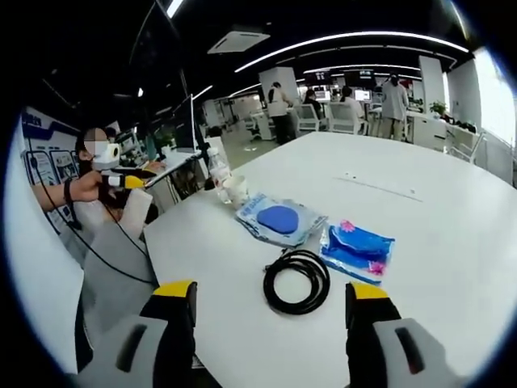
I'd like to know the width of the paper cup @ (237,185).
5.4 cm.
